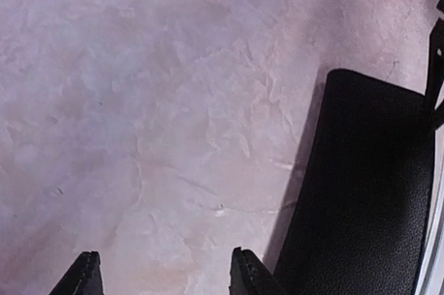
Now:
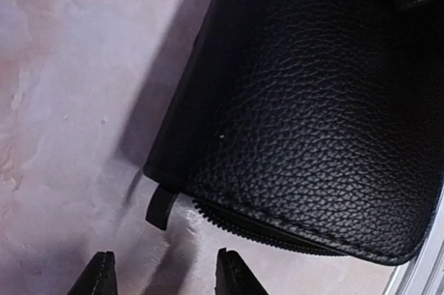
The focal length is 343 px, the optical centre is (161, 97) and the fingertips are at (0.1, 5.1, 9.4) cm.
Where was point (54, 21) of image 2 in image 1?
[203, 252]
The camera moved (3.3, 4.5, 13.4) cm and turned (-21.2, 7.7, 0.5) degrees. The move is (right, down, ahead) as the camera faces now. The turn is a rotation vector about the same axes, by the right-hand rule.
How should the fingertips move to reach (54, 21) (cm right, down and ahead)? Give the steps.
Match in image 1: (203, 252)
Lens distortion: too large to triangulate
Estimated depth ≈ 10.8 cm
Right of the camera ≈ -3.5 cm
Down from the camera ≈ -2.5 cm
From the fingertips = (right, down, depth) - fingertips = (-3.5, -2.5, 10.8) - (0.1, 5.1, 9.4) = (-3.6, -7.6, 1.4) cm
Between the fingers? no
